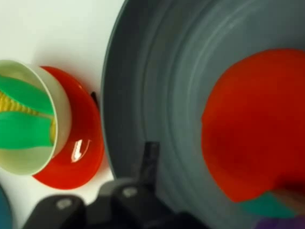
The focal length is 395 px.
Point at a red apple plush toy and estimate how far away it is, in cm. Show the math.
Location: (279, 123)
Edge pixels: (273, 50), (293, 212)
Apparent size = sqrt((293 - 273)^2 + (212 - 50)^2) = 163 px
Real size ≈ 7.1 cm
Distance = focal length * real size / apparent size = 395 * 7.1 / 163 = 17.2 cm
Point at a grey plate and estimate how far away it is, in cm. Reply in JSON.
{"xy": [158, 37], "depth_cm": 24.5}
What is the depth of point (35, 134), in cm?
26.3
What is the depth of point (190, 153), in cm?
26.6
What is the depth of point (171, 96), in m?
0.261
